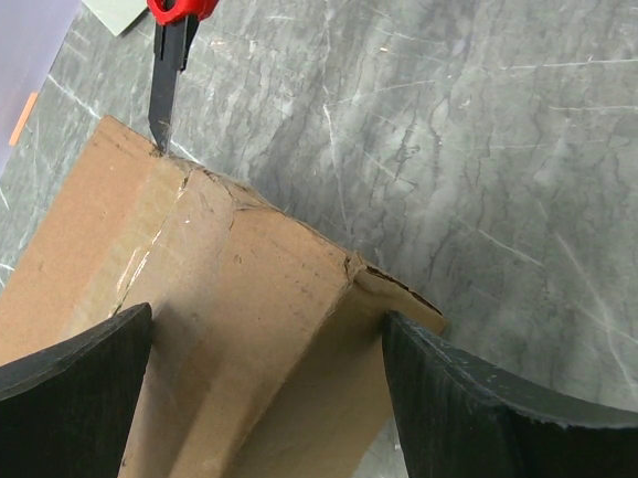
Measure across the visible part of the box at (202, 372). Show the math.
Real size ≈ 18.1 cm
Endpoints: (20, 262), (355, 465)
Size in the image = √((355 − 20)² + (465 − 262)²) = 392 px
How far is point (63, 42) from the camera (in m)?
0.538
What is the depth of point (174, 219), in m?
0.158
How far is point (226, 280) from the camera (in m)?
0.138
